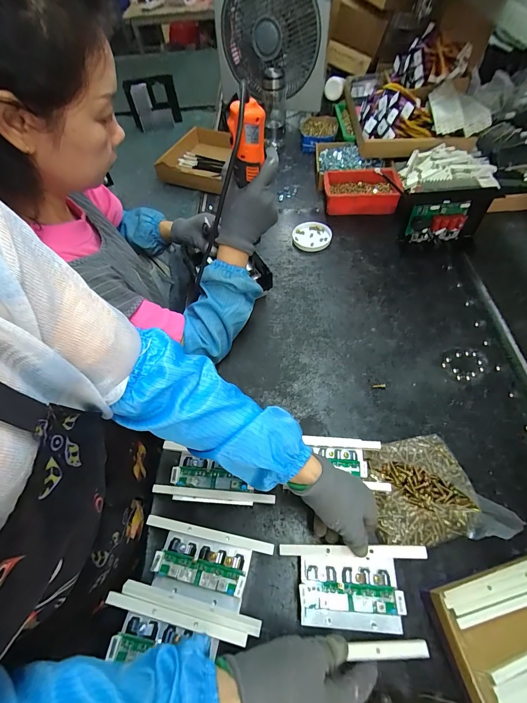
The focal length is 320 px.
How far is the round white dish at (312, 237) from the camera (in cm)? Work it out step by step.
Opposite edges: (291, 237), (332, 237)
True span ≈ 10.5 cm
Span in the image = 332 - 291 = 41 px
Distance = focal length × true span / span in the image = 320 × 10.5 / 41 = 82.0 cm
